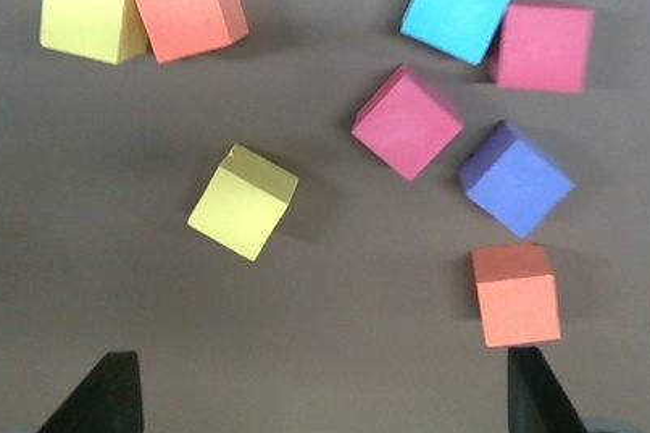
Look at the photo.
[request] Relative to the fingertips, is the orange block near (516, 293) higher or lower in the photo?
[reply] Higher.
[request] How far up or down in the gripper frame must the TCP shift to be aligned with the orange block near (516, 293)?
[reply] Down: 10.8 centimeters.
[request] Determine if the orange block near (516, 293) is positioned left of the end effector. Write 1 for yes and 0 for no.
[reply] 0
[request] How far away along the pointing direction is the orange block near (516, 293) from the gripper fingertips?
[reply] 31.8 centimeters.
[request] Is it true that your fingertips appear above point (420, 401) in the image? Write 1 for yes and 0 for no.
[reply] 1.
